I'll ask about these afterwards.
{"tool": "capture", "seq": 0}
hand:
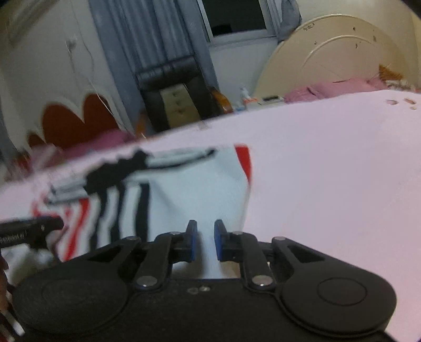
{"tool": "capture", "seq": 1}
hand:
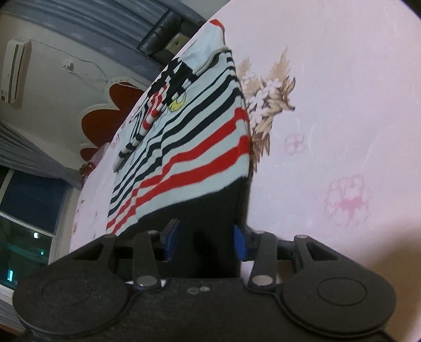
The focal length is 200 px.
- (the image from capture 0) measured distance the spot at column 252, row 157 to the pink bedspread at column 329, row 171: 10.5 centimetres
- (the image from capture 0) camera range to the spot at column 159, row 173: 29.5 centimetres
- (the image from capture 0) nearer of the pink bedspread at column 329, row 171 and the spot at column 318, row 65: The pink bedspread at column 329, row 171
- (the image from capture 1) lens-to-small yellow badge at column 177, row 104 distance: 34.1 centimetres
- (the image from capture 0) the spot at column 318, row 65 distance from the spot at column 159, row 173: 160.1 centimetres
